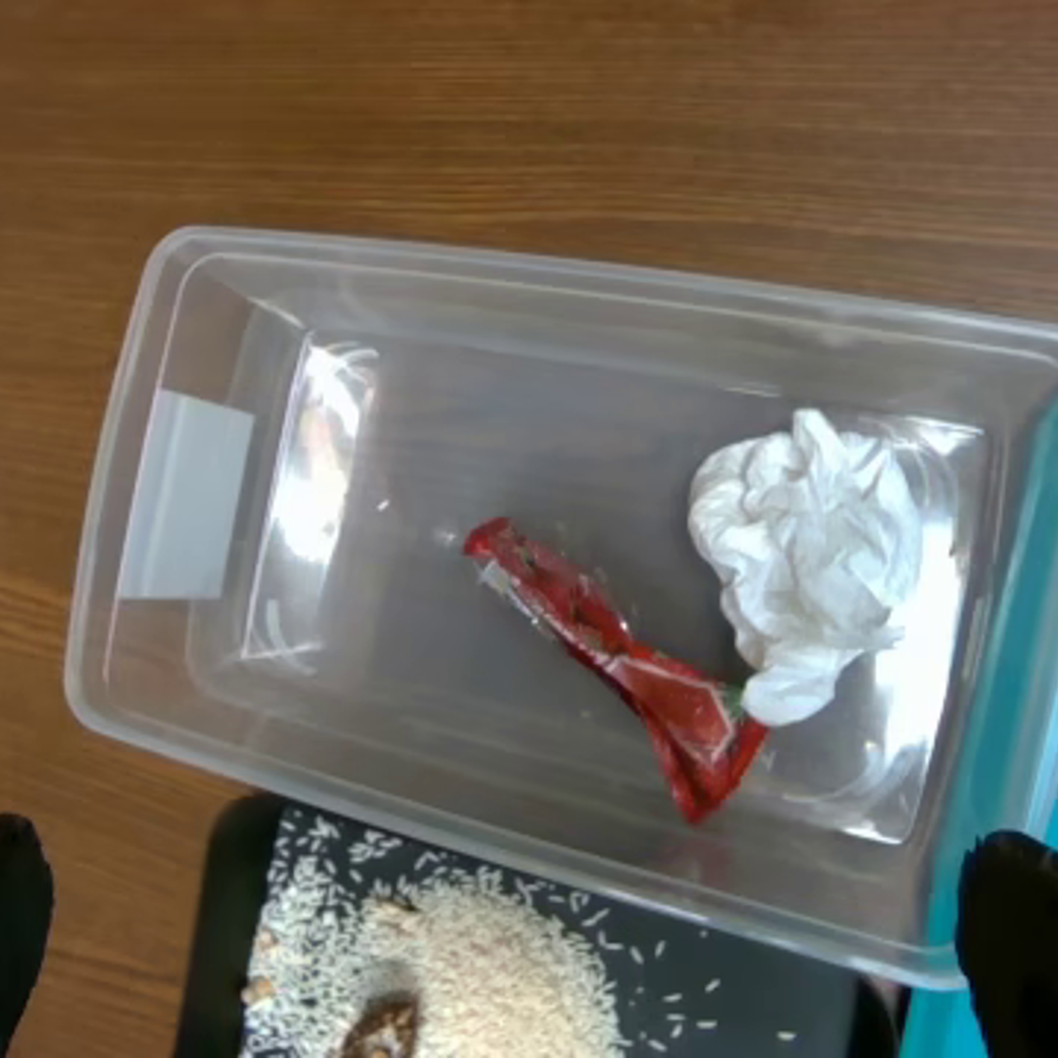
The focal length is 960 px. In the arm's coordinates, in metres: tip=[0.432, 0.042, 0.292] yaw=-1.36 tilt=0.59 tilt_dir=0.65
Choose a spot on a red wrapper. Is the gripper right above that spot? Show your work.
Red wrapper: pixel (703, 736)
Where the gripper would land: (704, 676)
Error right in the picture ≈ -0.001 m
Error up in the picture ≈ -0.023 m
Picture right, in the arm's axes = (cos(yaw), sin(yaw)) = (cos(-1.36), sin(-1.36)) = (0.209, -0.978)
Picture up, in the arm's axes = (-sin(yaw), cos(yaw)) = (0.978, 0.209)
Move = error right × picture right + error up × picture up = -0.001 × (0.209, -0.978) + (-0.023) × (0.978, 0.209) = (-0.023, -0.004) m
Target = tip + move = (0.432, 0.042) + (-0.023, -0.004) = (0.409, 0.038) m
Distance to move = √((-0.023)² + (-0.004)²) = 0.023 m
Lined up (within 0.02 m)? 0.023 ≥ 0.02, so no
